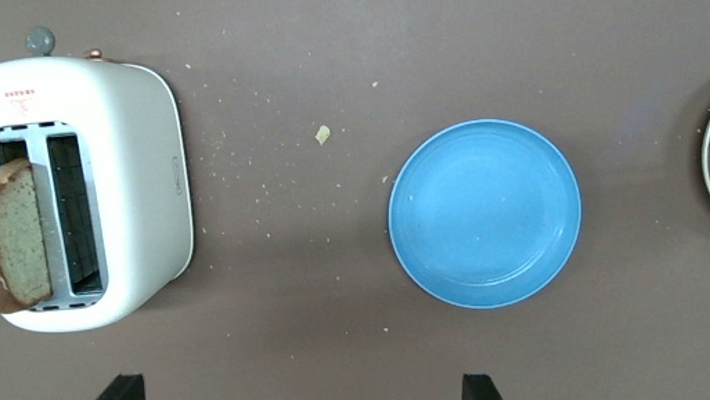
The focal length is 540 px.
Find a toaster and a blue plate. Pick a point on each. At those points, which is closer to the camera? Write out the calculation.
Toaster: pixel (93, 121), depth ≈ 40.9 cm
Blue plate: pixel (483, 198), depth ≈ 56.5 cm
Comparison: 40.9 < 56.5
Closer to the camera: toaster
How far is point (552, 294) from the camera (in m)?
0.583
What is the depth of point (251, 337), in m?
0.598
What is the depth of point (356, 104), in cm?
56.1
